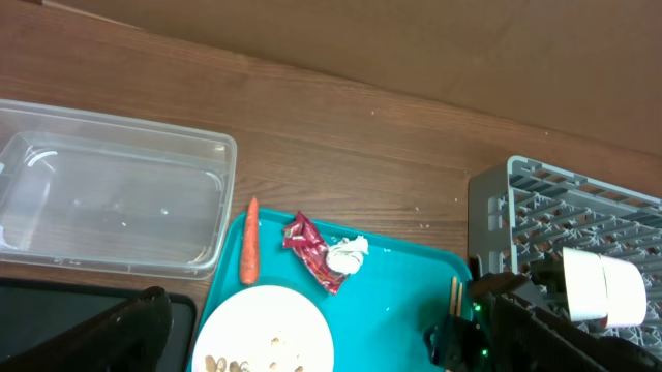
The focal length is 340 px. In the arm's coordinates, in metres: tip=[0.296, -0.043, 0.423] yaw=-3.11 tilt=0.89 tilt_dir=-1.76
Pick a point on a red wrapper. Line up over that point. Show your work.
Red wrapper: pixel (304, 241)
Where the gripper would land: (251, 323)
Error right in the picture: about 0.065 m
Error up in the picture: about 0.117 m
Picture right, in the arm's axes = (cos(yaw), sin(yaw)) = (cos(-3.11), sin(-3.11)) = (-1.000, -0.032)
Picture up, in the arm's axes = (-sin(yaw), cos(yaw)) = (0.032, -1.000)
Move = error right * picture right + error up * picture up = 0.065 * (-1.000, -0.032) + 0.117 * (0.032, -1.000) = (-0.061, -0.119) m
New position = tip + move = (0.296, -0.043) + (-0.061, -0.119) = (0.235, -0.162) m
Distance to move = sqrt((-0.061)^2 + (-0.119)^2) = 0.134 m
Lined up before moving (within 0.02 m)? 0.134 >= 0.02, so no
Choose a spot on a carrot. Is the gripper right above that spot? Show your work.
Carrot: pixel (249, 267)
Where the gripper would land: (251, 323)
Error right in the picture: about -0.012 m
Error up in the picture: about 0.074 m
Picture right, in the arm's axes = (cos(yaw), sin(yaw)) = (cos(-3.11), sin(-3.11)) = (-1.000, -0.032)
Picture up, in the arm's axes = (-sin(yaw), cos(yaw)) = (0.032, -1.000)
Move = error right * picture right + error up * picture up = -0.012 * (-1.000, -0.032) + 0.074 * (0.032, -1.000) = (0.014, -0.074) m
New position = tip + move = (0.296, -0.043) + (0.014, -0.074) = (0.310, -0.117) m
Distance to move = sqrt(0.014^2 + (-0.074)^2) = 0.075 m
Lined up (within 0.02 m)? 0.075 >= 0.02, so no
